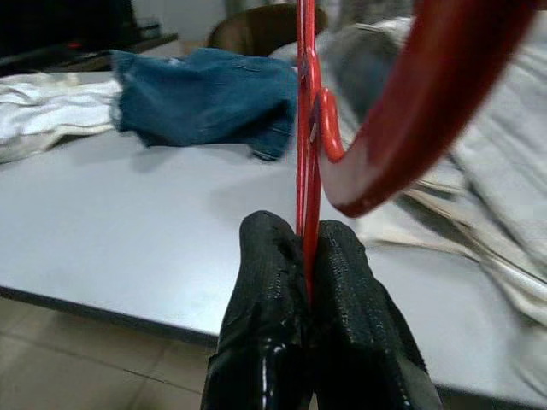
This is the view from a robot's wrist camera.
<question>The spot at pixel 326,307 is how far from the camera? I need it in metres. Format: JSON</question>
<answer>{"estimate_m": 0.064}</answer>
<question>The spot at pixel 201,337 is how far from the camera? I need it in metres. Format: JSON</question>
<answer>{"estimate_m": 0.241}</answer>
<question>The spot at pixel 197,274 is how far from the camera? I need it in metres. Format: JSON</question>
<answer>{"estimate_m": 0.280}</answer>
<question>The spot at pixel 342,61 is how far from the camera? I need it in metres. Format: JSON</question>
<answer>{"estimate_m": 0.335}</answer>
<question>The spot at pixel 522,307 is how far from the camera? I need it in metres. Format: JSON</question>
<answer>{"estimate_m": 0.221}</answer>
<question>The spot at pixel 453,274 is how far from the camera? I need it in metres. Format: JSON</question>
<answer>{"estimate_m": 0.253}</answer>
